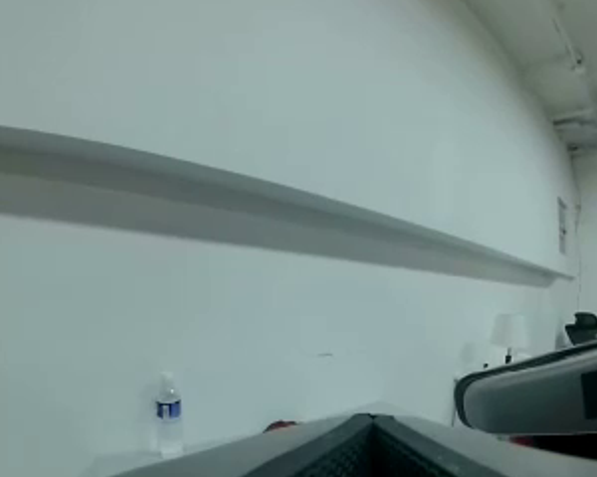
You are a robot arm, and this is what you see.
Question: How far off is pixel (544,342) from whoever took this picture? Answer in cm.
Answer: Approx. 199.2 centimeters

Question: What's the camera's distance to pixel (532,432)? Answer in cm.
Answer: Approx. 7.9 centimeters

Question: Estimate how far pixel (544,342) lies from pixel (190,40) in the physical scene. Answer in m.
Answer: Approx. 3.077 meters

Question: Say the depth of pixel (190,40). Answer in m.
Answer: Approx. 0.630 meters

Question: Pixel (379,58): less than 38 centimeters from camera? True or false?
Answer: False

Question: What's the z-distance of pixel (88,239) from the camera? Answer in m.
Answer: Approx. 0.624 meters

